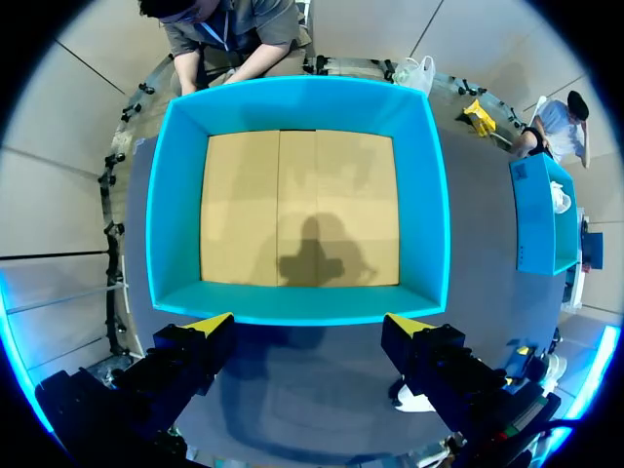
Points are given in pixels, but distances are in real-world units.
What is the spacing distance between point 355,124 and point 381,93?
0.310ft

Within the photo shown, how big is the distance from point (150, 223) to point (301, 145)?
0.894 ft

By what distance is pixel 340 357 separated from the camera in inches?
13.53

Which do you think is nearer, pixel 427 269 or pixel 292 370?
pixel 427 269

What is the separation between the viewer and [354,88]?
0.216 meters

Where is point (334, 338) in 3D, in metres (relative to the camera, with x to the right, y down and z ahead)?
(0.045, 0.183, 0.344)

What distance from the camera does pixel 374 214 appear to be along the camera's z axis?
1.114ft

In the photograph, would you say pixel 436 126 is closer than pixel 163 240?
No

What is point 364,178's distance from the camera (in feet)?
1.111

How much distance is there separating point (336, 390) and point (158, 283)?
1.265 ft

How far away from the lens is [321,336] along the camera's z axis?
344mm

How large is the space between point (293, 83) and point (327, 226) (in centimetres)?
22.7

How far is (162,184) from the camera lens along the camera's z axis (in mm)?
222

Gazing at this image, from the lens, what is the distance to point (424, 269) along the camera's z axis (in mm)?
252

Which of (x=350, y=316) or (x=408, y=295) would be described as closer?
(x=350, y=316)

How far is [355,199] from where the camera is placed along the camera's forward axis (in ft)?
1.113

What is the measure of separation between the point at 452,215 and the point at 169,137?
1.701ft

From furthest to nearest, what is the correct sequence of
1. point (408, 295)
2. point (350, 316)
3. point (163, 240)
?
point (408, 295), point (163, 240), point (350, 316)

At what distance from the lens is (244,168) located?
13.30 inches

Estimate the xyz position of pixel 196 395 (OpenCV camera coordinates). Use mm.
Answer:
(-282, 389, 340)

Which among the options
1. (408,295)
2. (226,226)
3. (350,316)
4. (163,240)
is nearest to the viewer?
(350,316)

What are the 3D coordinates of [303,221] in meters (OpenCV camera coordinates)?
(-0.011, -0.028, 0.339)

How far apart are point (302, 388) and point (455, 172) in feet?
1.831
